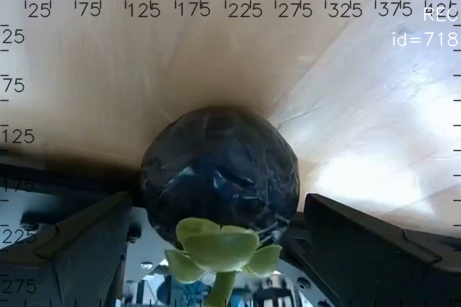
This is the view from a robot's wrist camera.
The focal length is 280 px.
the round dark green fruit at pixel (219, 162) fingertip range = 3 cm.
